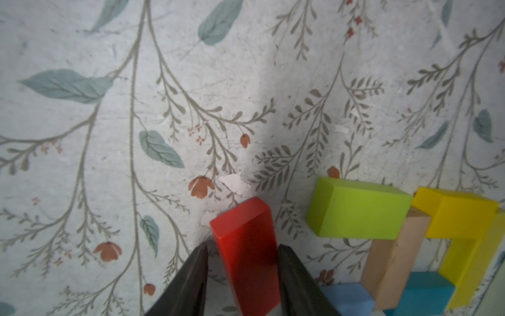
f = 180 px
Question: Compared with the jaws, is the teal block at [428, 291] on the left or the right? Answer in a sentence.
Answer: Relative to the gripper, the teal block at [428, 291] is on the right.

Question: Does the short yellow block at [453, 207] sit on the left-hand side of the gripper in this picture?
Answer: No.

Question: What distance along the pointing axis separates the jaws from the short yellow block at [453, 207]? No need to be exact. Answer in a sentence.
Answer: The forward distance from the fingertips along the tool axis to the short yellow block at [453, 207] is 3 centimetres.

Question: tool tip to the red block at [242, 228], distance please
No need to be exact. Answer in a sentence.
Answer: The red block at [242, 228] lies roughly 2 centimetres from the fingertips.

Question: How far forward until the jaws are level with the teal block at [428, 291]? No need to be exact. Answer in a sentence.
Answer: Projected onto the approach axis, the distance from the fingertips to the teal block at [428, 291] comes to 2 centimetres.

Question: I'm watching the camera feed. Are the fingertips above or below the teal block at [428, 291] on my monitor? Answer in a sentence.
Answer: The fingertips appear above the teal block at [428, 291] in the camera image.

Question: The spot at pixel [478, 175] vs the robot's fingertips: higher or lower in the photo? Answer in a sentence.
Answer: In the photo, the spot at pixel [478, 175] appears higher than the robot's fingertips.

